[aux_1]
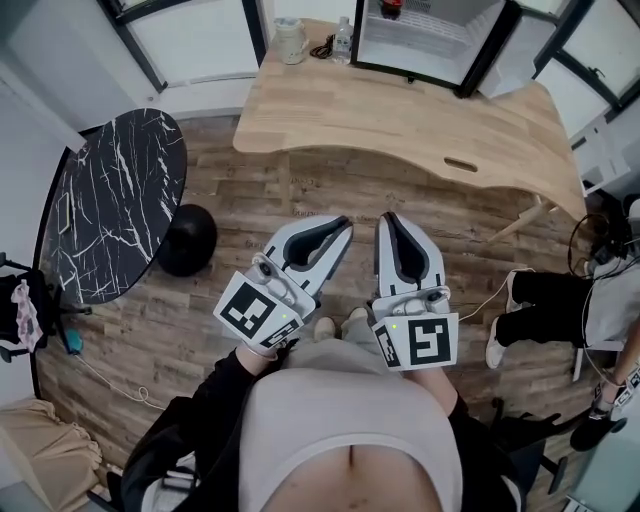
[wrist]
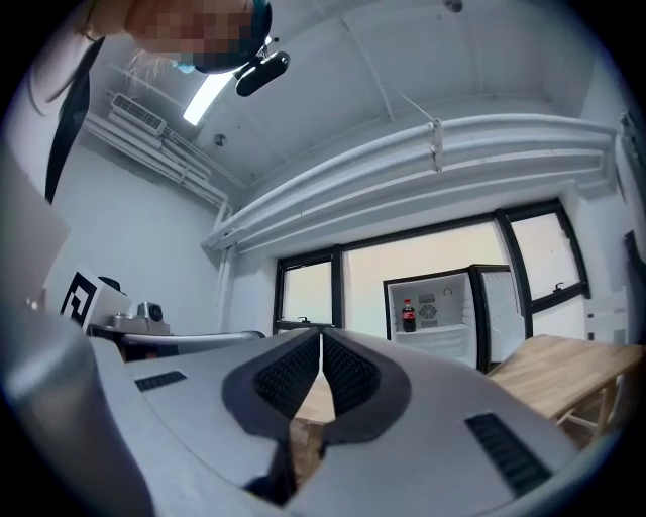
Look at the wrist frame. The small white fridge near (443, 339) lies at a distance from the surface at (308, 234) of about 1.4 meters.
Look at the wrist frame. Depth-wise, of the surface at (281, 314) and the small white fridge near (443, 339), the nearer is the small white fridge near (443, 339).
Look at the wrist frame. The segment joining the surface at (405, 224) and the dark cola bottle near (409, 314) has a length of 0.9 meters.
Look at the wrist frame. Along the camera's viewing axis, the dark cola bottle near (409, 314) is 0.6 meters out.
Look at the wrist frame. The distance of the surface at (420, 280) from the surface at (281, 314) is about 1.7 meters.
